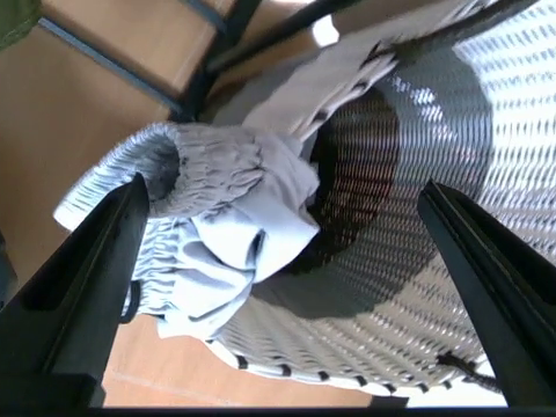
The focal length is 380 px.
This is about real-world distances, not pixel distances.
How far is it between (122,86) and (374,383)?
0.535 metres

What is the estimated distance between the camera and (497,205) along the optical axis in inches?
20.82

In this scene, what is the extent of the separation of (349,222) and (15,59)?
0.575 metres

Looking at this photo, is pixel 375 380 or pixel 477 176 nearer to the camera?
pixel 375 380

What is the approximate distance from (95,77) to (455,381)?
0.599 meters

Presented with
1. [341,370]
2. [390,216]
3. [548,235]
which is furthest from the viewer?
[390,216]

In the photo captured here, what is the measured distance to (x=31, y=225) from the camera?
55.7 centimetres

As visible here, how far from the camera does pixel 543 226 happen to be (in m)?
0.464

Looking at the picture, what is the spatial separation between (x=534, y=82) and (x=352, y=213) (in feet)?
1.059

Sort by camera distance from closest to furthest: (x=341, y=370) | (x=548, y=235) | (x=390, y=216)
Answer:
(x=341, y=370) < (x=548, y=235) < (x=390, y=216)

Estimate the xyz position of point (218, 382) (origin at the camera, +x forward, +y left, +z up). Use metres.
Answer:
(0.752, 0.120, -0.351)

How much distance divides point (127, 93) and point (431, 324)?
0.537m

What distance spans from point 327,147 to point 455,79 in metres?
0.244

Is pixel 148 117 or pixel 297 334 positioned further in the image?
pixel 148 117

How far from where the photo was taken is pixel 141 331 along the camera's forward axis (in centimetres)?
66.1

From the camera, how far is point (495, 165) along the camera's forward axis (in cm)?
55.5

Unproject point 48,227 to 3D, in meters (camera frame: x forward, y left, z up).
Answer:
(0.569, 0.360, -0.030)

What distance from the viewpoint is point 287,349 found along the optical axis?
307 millimetres

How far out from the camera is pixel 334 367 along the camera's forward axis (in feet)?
1.001

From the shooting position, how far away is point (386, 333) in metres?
0.433

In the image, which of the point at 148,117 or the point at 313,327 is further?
the point at 148,117

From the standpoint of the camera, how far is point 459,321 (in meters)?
0.416

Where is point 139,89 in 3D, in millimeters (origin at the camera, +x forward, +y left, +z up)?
(588, 220, 189)
